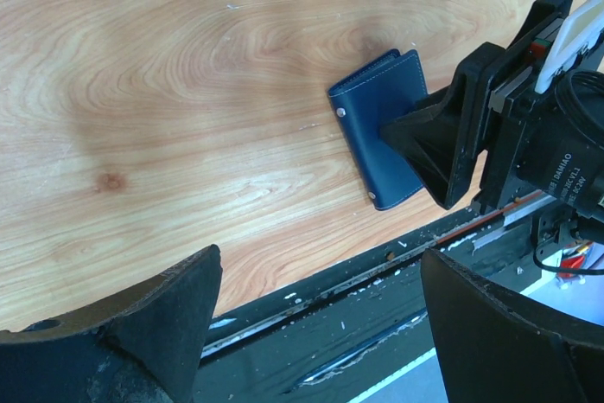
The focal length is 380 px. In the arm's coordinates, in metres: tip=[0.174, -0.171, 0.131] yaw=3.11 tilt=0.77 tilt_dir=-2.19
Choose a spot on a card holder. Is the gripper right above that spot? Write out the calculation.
Card holder: at (374, 97)
Where the gripper would land: (233, 192)
Error right in the image ≈ 0.101 m
Error up in the image ≈ 0.065 m
Image right, in the arm's axes = (cos(yaw), sin(yaw)) = (cos(3.11), sin(3.11)) = (-1.000, 0.032)
Image up, in the arm's axes = (-sin(yaw), cos(yaw)) = (-0.032, -1.000)
Move = error right · image right + error up · image up = 0.101 · (-1.000, 0.032) + 0.065 · (-0.032, -1.000) = (-0.103, -0.062) m
New position = tip + move = (0.174, -0.171) + (-0.103, -0.062) = (0.071, -0.233) m
Distance to move = √((-0.103)² + (-0.062)²) = 0.120 m
Lined up (within 0.02 m)? 0.120 ≥ 0.02, so no
